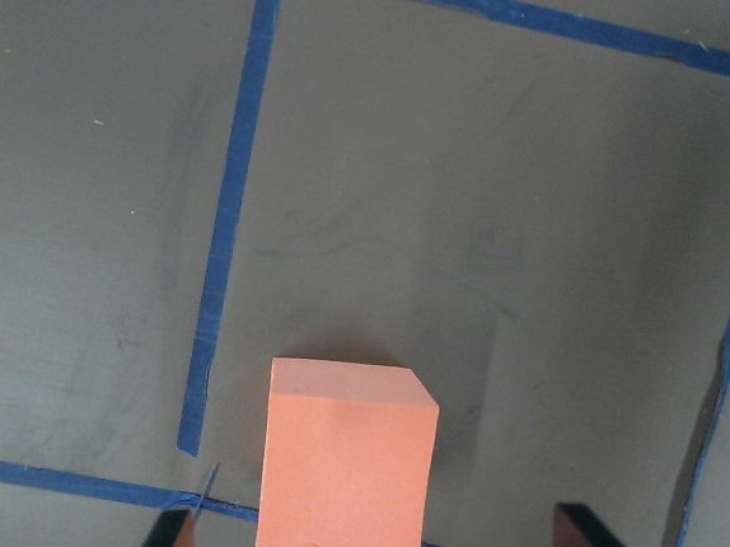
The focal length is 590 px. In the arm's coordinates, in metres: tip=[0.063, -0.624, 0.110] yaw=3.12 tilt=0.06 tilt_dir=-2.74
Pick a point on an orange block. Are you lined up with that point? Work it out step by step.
Orange block: at (350, 426)
Going straight down, the gripper lands at: (352, 458)
Error right in the picture ~ 0.000 m
Error up in the picture ~ 0.012 m
Picture right, in the arm's axes = (cos(yaw), sin(yaw)) = (cos(3.12), sin(3.12)) = (-1.000, 0.022)
Picture up, in the arm's axes = (-sin(yaw), cos(yaw)) = (-0.022, -1.000)
Move = error right * picture right + error up * picture up = 0.000 * (-1.000, 0.022) + 0.012 * (-0.022, -1.000) = (0.000, -0.012) m
Target = tip + move = (0.063, -0.624) + (0.000, -0.012) = (0.063, -0.636) m
Distance to move = sqrt(0.000**2 + (-0.012)**2) = 0.012 m
Lined up (within 0.02 m)? 0.012 < 0.02, so yes
